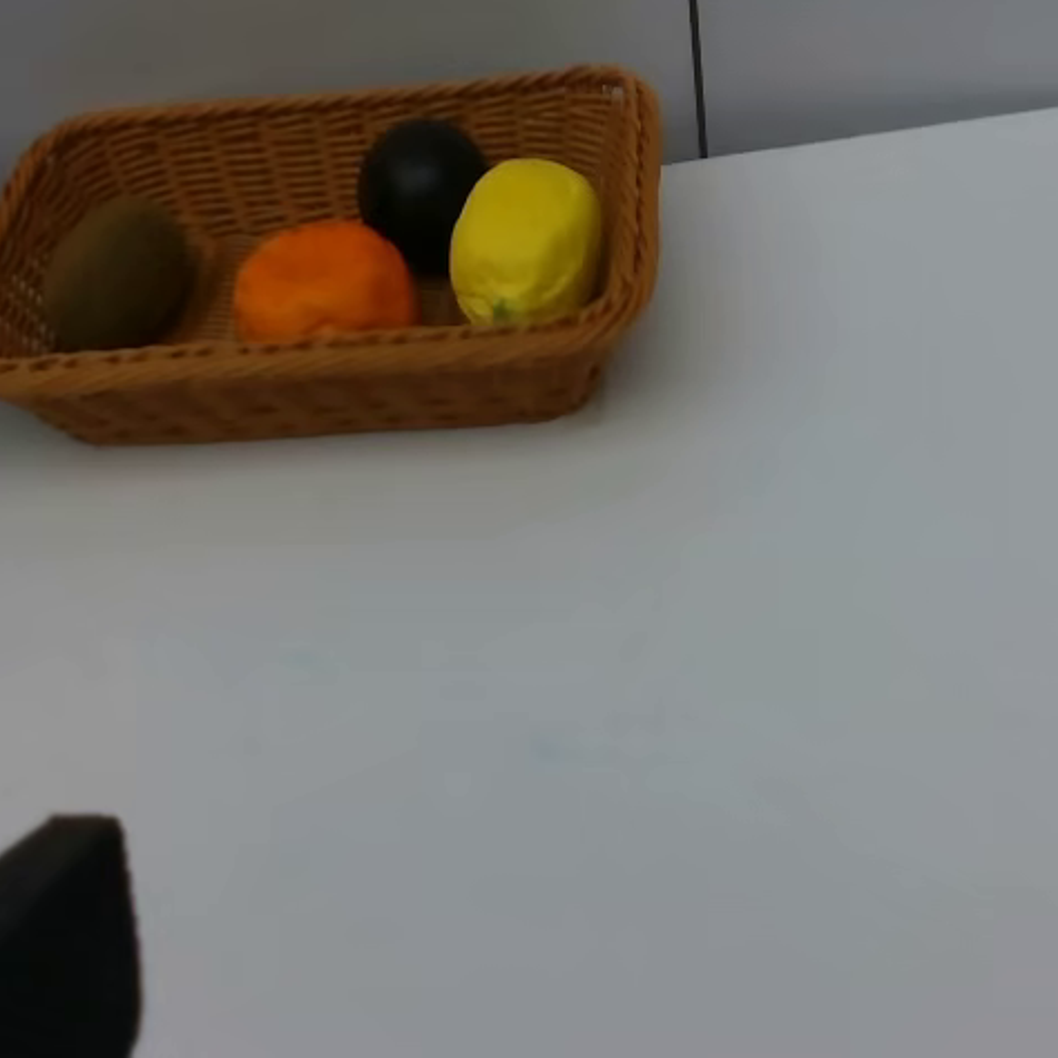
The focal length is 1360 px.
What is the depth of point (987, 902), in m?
0.40
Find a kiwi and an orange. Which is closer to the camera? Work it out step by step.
Kiwi: at (121, 271), depth ≈ 60.3 cm
Orange: at (320, 277), depth ≈ 54.7 cm
Depths: 54.7 < 60.3
Closer to the camera: orange
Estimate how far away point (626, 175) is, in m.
0.58
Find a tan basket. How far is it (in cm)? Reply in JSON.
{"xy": [244, 170], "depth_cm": 66.3}
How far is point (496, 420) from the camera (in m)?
0.56
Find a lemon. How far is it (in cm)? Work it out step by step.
Location: (527, 233)
Opposite edges: (451, 241), (601, 241)
Size in the image = 601 − 451 = 150 px
Real size ≈ 6.1 cm
Distance = focal length × real size ÷ size in the image = 1360 × 6.1 ÷ 150 = 55.3 cm
